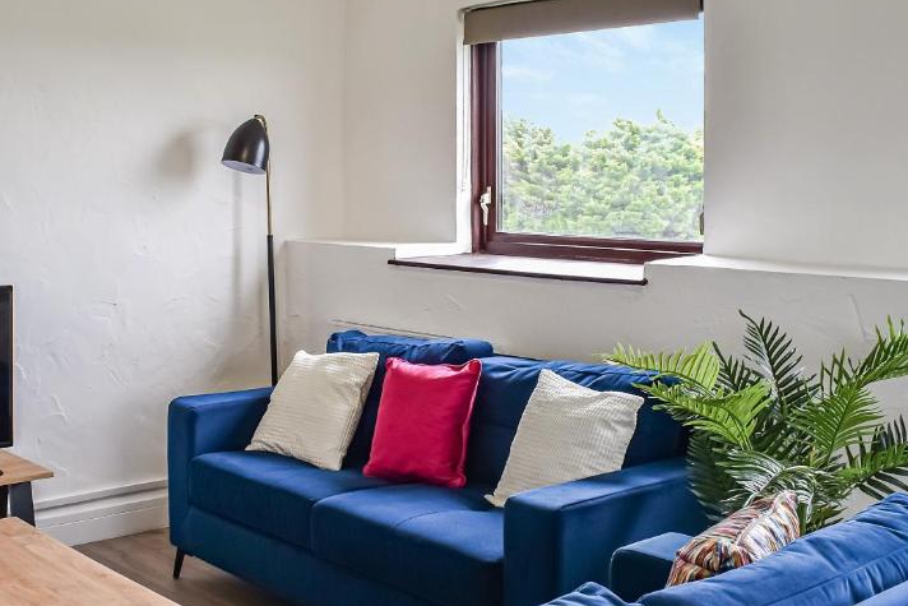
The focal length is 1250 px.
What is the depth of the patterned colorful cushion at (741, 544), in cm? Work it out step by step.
Edge pixels: (669, 573), (797, 512)
Actual span ≈ 26.7 cm
Span in pixels = √((797 - 669)² + (573 - 512)²) = 142 px
Depth = focal length × actual span / span in pixels = 1250 × 26.7 / 142 = 235.0 cm
